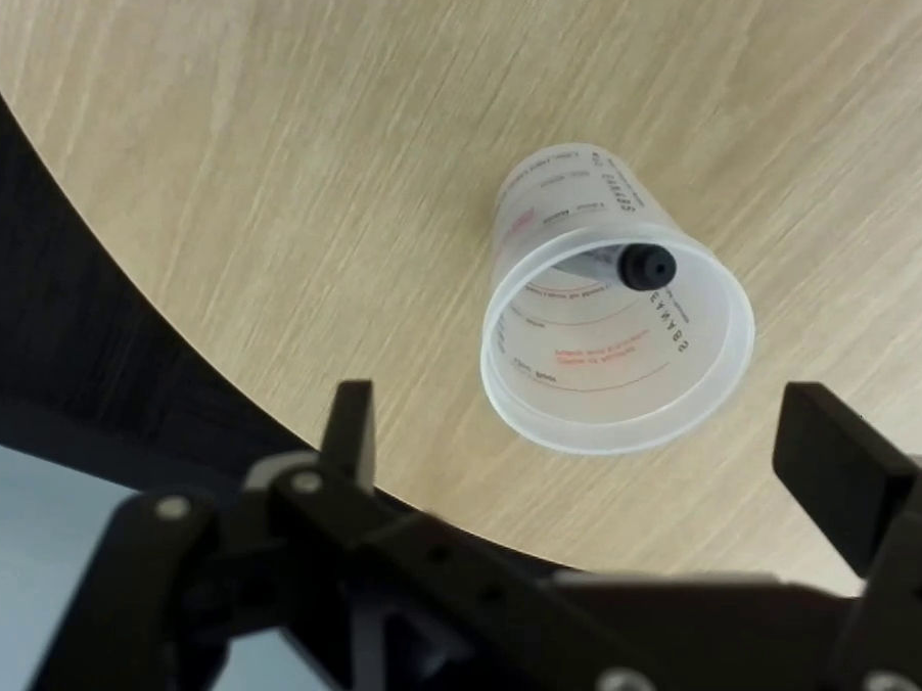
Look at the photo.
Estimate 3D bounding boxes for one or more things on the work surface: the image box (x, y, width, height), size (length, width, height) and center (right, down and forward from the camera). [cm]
1. translucent plastic cup: [480, 144, 274, 310], [9.0, 8.2, 11.0], [5.1, -2.9, 29.5] cm

